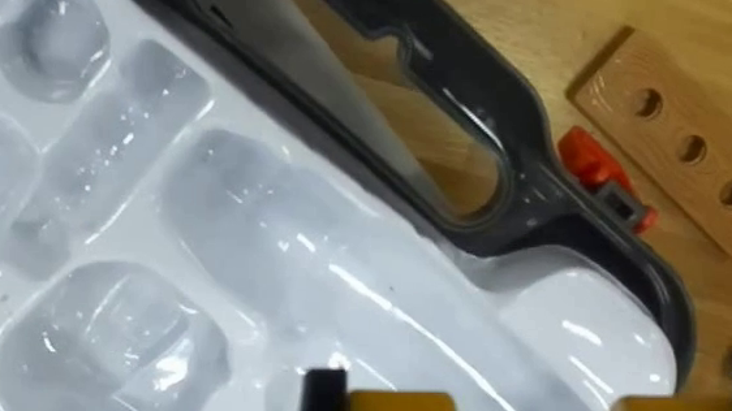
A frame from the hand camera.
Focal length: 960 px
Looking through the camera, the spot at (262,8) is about 28.7 cm away.
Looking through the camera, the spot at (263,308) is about 27.8 cm away.
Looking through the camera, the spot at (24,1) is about 25.2 cm away.
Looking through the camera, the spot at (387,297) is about 30.1 cm away.
